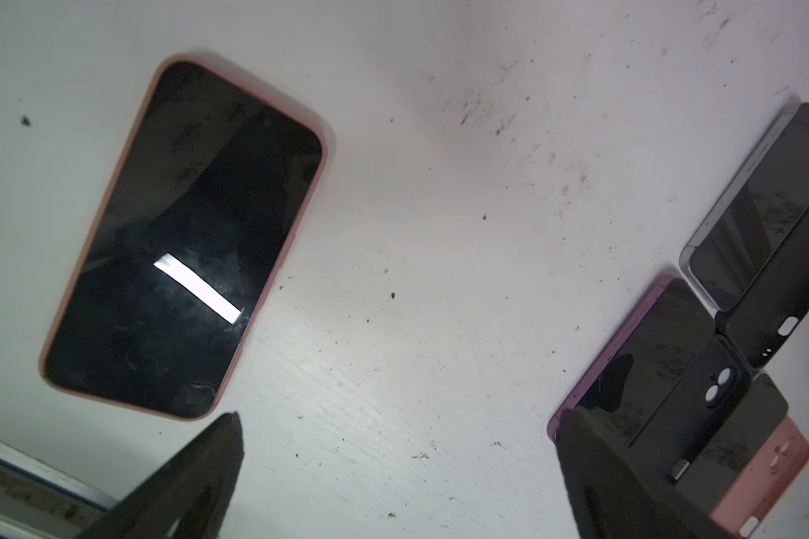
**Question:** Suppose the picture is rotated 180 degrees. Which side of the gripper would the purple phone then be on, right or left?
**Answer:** left

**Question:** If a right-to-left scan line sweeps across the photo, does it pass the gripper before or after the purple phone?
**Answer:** after

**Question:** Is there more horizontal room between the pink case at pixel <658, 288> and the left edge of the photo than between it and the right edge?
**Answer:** yes

